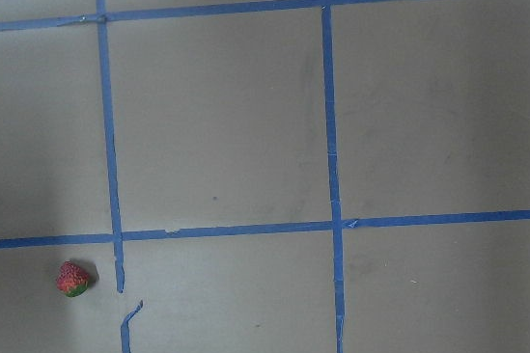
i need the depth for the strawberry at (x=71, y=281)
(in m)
0.491 meters from the camera.
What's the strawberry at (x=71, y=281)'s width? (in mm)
32 millimeters or so.
